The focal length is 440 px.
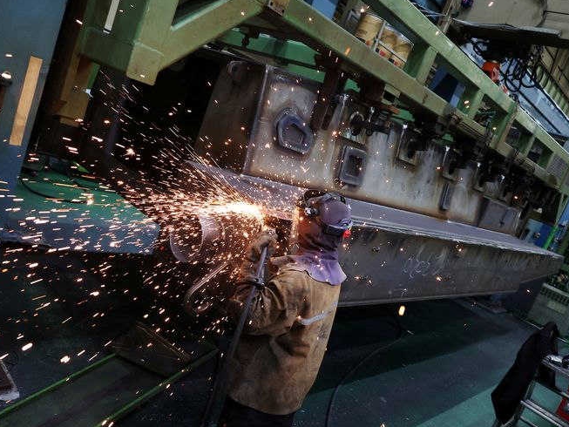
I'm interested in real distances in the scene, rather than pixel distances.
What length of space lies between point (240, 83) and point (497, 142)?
288 cm

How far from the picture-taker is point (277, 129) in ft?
9.03

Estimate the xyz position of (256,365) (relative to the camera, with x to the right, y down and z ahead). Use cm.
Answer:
(-13, 71, 204)

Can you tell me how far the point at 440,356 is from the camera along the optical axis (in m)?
4.95

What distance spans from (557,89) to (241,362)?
14.0 metres

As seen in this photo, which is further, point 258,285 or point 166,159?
point 166,159

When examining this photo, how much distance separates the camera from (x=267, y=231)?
2099 millimetres

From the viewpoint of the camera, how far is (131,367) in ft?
8.89

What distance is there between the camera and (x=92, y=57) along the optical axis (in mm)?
1847

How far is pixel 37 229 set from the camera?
166 inches

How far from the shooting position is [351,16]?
3.68 meters

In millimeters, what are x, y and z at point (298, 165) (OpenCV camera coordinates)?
(95, -328, 2977)

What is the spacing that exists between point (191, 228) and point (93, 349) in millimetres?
1220

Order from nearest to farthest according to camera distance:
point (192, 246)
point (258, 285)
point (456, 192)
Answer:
1. point (258, 285)
2. point (192, 246)
3. point (456, 192)

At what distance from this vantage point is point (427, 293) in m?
3.48

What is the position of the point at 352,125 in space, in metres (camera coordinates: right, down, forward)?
(0.50, -0.65, 3.22)

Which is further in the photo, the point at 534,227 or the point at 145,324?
the point at 534,227

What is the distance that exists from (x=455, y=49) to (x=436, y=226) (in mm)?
1447

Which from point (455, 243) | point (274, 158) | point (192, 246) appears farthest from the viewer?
point (455, 243)

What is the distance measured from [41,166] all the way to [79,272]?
10.4ft

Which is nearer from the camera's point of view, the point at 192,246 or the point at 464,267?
the point at 192,246

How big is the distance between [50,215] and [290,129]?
315 cm

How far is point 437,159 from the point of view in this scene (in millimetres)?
4219
